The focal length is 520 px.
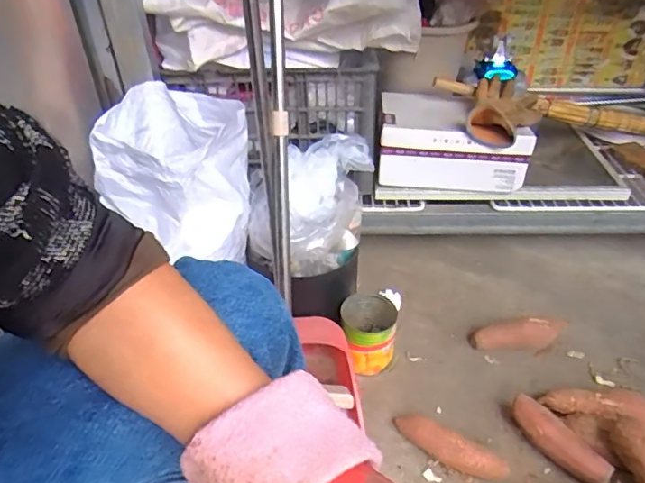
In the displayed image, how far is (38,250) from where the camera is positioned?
11.05 inches

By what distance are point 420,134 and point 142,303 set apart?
79.8 cm

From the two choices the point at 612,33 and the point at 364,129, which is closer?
the point at 364,129

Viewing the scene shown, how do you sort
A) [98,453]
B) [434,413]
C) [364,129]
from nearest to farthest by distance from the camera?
[98,453], [434,413], [364,129]

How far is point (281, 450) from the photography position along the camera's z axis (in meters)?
0.277

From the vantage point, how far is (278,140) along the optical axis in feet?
2.281

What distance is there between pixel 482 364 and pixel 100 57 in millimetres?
934

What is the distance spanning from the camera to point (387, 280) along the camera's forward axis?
1.167 m

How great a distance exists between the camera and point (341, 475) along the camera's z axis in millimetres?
275

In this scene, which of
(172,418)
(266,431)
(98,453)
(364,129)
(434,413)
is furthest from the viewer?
(364,129)

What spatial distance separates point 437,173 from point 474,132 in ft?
0.356

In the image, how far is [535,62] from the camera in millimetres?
1400

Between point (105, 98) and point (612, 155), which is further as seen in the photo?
point (612, 155)

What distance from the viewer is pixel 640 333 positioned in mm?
1011

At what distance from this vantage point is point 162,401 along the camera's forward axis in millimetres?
319

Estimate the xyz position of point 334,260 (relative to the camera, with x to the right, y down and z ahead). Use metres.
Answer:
(0.022, 0.035, 0.948)

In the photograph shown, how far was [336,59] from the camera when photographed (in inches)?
40.57

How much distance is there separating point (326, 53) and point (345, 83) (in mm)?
86

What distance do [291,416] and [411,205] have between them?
846 mm

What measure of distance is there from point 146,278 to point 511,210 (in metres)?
0.919

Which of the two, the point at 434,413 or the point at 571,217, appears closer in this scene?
the point at 434,413

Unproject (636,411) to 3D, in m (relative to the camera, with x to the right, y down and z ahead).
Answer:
(0.490, 0.265, 0.792)

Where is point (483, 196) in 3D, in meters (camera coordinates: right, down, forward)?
(0.343, -0.095, 1.091)
